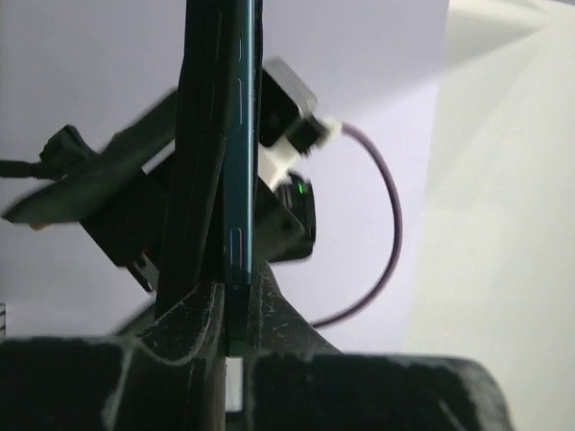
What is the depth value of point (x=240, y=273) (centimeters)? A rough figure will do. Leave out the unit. 12
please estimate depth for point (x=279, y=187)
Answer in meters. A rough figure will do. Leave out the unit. 0.33
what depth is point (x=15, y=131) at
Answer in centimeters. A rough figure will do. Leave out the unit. 75
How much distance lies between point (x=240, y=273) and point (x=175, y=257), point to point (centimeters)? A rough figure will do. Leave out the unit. 2
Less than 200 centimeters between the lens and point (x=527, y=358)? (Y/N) Y
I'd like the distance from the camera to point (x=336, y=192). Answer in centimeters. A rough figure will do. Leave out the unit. 91
